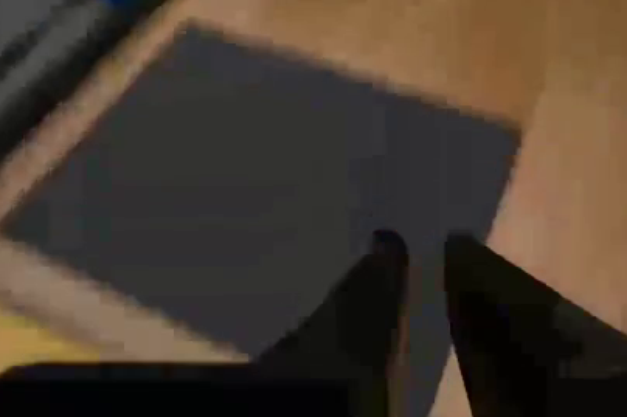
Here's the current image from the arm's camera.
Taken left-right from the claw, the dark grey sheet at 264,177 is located 8.7 cm to the left.
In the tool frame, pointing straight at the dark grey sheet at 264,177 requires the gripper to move down.
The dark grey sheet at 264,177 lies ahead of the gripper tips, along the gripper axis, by 22.3 cm.
